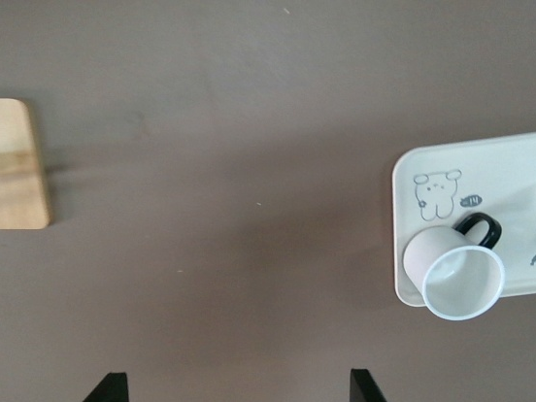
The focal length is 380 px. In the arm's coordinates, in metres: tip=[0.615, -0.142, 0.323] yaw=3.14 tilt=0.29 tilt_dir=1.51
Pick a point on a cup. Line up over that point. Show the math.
Cup: at (456, 276)
Where the gripper would land: (260, 189)
Gap right in the picture: about 0.264 m
Gap up in the picture: about -0.123 m
Picture right, in the arm's axes = (cos(yaw), sin(yaw)) = (cos(3.14), sin(3.14)) = (-1.000, 0.002)
Picture up, in the arm's axes = (-sin(yaw), cos(yaw)) = (-0.002, -1.000)
Move = gap right * picture right + gap up * picture up = 0.264 * (-1.000, 0.002) + (-0.123) * (-0.002, -1.000) = (-0.264, 0.124) m
Goal = tip + move = (0.615, -0.142) + (-0.264, 0.124) = (0.351, -0.018) m
Distance to move = sqrt((-0.264)^2 + 0.124^2) = 0.292 m
Already lined up (within 0.02 m)? 0.292 >= 0.02, so no
